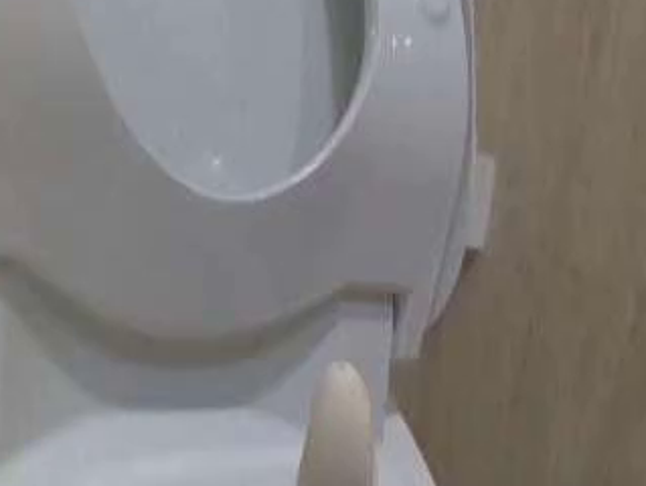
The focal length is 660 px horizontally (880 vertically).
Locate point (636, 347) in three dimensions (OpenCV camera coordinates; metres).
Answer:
(0.318, 0.081, 0.671)

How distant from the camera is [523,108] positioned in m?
0.82

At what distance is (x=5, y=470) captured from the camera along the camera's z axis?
316 millimetres

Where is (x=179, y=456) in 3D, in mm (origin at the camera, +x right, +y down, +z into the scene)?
(-83, 91, 361)

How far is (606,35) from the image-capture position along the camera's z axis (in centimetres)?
73.7

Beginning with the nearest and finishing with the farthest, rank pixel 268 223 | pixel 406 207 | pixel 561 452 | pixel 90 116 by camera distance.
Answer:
pixel 90 116 < pixel 268 223 < pixel 406 207 < pixel 561 452

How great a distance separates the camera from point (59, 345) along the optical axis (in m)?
0.34

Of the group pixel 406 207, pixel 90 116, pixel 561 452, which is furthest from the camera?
pixel 561 452

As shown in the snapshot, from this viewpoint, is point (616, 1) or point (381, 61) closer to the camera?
point (381, 61)

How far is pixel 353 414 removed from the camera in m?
0.17

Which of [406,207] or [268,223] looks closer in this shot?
[268,223]

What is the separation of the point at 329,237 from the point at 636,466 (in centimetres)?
43.6

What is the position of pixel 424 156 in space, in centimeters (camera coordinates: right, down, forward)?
(6.6, -4.2, 44.8)

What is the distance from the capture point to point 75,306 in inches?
13.46

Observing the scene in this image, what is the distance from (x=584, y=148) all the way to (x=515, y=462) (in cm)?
28.1

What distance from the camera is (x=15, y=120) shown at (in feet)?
1.01

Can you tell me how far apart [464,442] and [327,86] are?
48.6 centimetres

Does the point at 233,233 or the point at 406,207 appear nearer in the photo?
the point at 233,233

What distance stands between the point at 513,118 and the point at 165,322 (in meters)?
0.58

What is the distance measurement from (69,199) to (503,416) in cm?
60.7

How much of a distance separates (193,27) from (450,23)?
0.576ft

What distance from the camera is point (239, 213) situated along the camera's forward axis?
14.70 inches

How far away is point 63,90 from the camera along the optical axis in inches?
12.58
